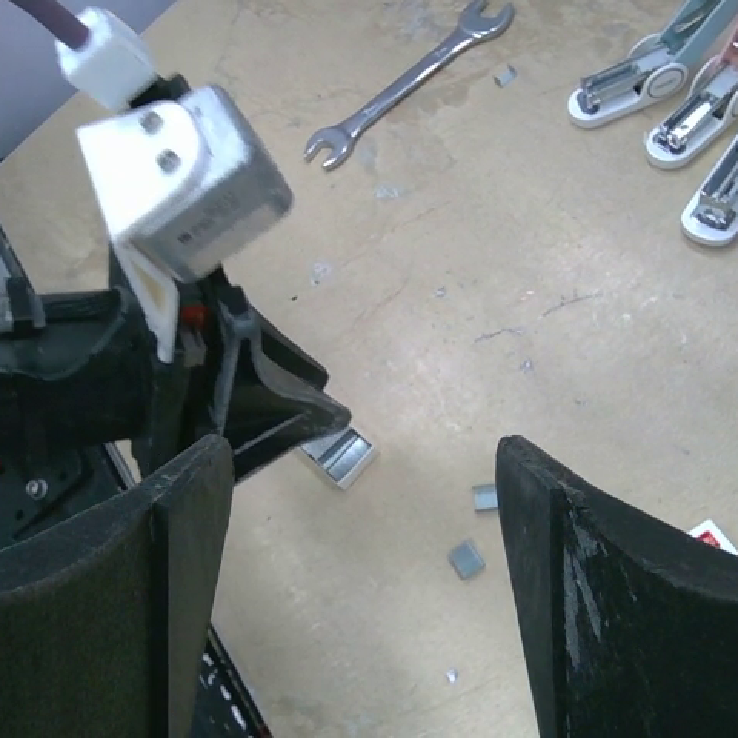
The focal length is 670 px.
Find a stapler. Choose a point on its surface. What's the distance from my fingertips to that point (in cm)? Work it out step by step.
Where the fingertips would meet: at (363, 448), depth ≈ 15.0 cm
Stapler: at (637, 83), depth ≈ 38.9 cm
Ahead = object depth - fingertip depth = 38.9 - 15.0 = 23.9 cm
Right of the fingertips ≈ 15.8 cm
Down from the fingertips ≈ -18.9 cm
Total distance = √(ahead² + right² + down²) = √(23.9² + 15.8² + (-18.9)²) = 34.3 cm
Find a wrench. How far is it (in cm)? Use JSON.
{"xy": [478, 29], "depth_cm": 45.6}
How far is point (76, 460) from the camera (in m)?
0.440
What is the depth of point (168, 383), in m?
0.216
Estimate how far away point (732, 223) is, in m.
0.347
